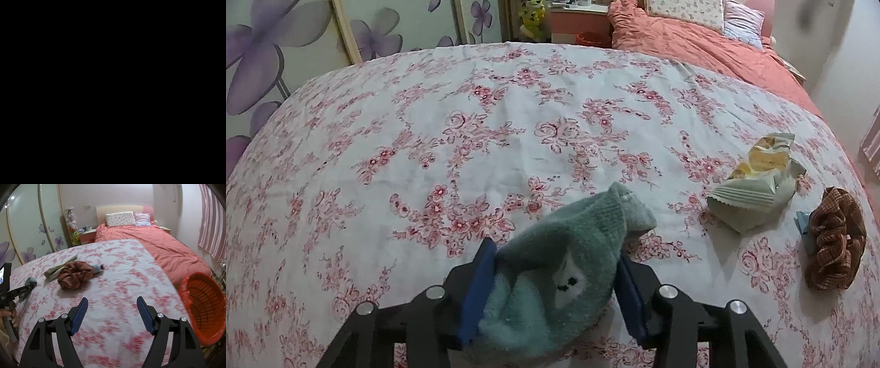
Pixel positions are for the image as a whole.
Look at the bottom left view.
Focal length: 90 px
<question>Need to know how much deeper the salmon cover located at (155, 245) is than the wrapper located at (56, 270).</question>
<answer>0.71 meters</answer>
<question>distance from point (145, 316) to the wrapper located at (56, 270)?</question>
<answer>0.28 meters</answer>
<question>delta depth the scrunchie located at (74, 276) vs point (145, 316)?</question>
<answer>0.11 meters</answer>
